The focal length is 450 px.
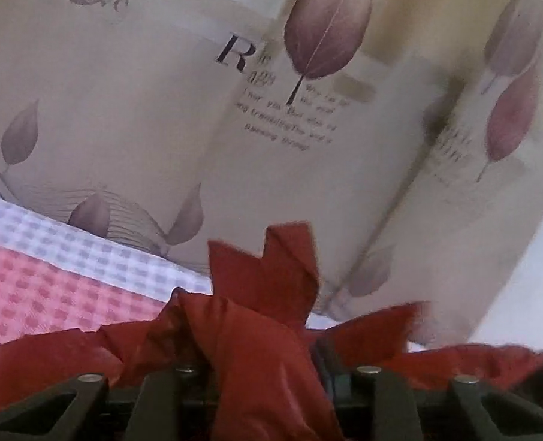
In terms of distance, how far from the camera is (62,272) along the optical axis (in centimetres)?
46.5

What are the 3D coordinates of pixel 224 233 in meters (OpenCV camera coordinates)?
(-0.060, 0.017, 0.573)

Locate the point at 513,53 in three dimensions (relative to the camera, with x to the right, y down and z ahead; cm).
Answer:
(30.1, -21.5, 47.7)

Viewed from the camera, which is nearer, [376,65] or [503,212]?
[376,65]

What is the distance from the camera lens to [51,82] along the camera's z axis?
19.80 inches

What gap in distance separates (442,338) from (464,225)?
20.3cm

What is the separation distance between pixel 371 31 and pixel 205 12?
0.20 meters

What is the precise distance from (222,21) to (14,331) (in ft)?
1.34

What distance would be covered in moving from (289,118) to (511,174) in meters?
0.32

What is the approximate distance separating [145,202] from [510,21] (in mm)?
522

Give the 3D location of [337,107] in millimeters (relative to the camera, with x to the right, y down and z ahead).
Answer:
(76, -132, 507)

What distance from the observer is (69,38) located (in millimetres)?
485

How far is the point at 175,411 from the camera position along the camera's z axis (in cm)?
7.8

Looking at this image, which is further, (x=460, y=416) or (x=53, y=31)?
(x=53, y=31)

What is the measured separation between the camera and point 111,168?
554 mm

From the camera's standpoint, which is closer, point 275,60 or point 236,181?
point 275,60

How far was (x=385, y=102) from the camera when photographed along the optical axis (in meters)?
0.52

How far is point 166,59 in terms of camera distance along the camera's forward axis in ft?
1.68

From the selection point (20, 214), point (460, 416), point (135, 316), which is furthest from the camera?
point (20, 214)

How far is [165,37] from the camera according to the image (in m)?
0.50

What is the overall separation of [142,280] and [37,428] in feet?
1.56

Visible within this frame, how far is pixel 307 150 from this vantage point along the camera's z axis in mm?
532

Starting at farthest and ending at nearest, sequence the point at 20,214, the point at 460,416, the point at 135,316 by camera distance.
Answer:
the point at 20,214
the point at 135,316
the point at 460,416
